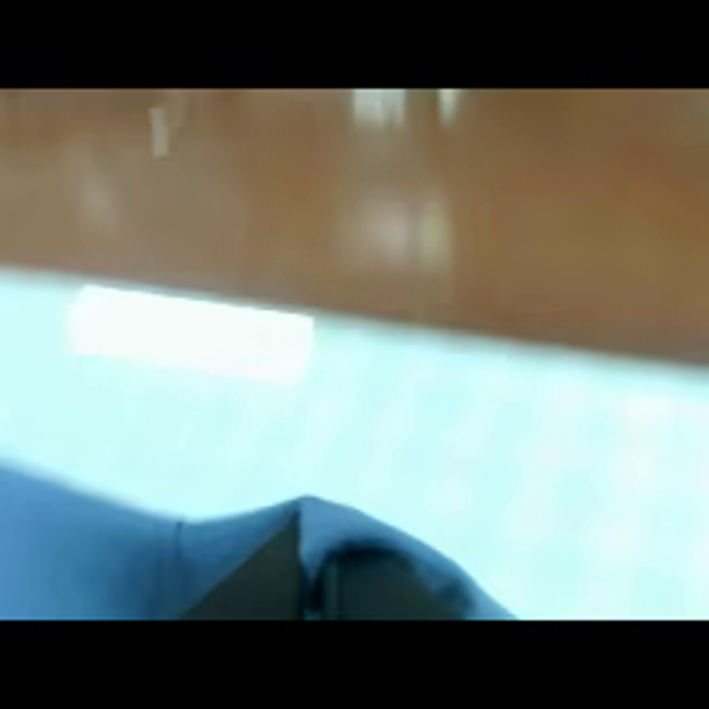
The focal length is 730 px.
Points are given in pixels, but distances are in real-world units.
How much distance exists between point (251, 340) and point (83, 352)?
0.20 metres

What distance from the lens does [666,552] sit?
0.60 metres

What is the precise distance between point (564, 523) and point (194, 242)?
1.553ft

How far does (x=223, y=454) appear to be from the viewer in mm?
707

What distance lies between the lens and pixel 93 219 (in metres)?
0.83

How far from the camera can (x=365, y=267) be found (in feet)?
2.42

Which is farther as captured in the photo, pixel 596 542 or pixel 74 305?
pixel 74 305

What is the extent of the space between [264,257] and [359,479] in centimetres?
25.8

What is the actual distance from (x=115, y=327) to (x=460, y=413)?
0.40m

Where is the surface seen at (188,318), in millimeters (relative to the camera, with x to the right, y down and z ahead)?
(-133, -85, 806)

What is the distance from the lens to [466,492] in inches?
26.02

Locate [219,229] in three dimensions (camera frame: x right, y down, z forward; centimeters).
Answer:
(-9.5, -17.9, 78.5)

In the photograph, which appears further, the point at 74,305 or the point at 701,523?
the point at 74,305

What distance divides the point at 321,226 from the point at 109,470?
0.33 m

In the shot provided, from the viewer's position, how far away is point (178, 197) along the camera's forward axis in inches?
31.61

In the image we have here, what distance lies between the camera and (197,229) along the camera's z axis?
0.79 metres

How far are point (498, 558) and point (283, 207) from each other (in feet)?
1.36

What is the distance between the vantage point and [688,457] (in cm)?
63.3

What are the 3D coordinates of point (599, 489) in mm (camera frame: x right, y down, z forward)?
(255, 82, 635)

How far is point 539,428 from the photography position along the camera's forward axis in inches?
26.65
